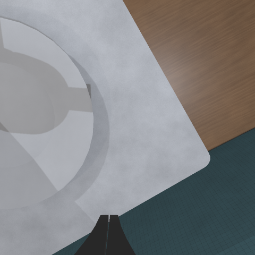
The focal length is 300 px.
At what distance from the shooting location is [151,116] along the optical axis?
1.327ft

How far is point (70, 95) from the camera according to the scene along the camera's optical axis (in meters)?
0.378

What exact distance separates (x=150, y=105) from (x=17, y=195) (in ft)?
0.696

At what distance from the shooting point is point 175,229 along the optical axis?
86.3 centimetres

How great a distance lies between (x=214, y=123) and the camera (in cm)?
41.2

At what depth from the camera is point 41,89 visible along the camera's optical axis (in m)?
0.384

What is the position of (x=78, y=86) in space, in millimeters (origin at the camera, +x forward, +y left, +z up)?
(370, 60, 49)

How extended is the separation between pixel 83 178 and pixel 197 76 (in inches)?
8.10

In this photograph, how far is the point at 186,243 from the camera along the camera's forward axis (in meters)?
0.789

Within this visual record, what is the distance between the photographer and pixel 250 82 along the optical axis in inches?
15.77

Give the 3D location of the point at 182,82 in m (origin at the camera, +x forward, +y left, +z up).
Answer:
(0.396, -0.071, 0.059)

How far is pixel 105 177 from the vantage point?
0.422 meters

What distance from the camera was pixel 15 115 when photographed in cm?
39.1

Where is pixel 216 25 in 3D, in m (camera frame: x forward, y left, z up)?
(0.381, -0.110, 0.128)
